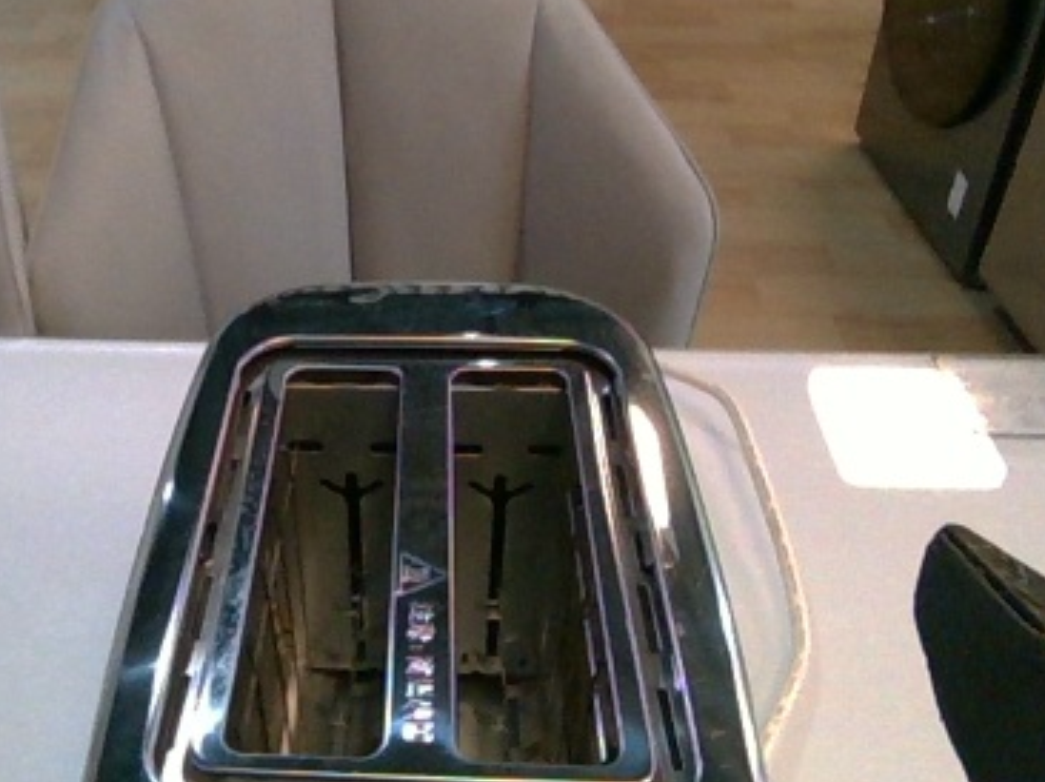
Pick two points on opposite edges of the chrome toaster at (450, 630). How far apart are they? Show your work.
Real size: about 15.3 cm
Edge pixels: (121, 630), (732, 630)
Apparent size = 732 - 121 = 611 px
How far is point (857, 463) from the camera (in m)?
0.613
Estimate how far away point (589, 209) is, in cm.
85.8
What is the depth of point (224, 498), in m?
0.333
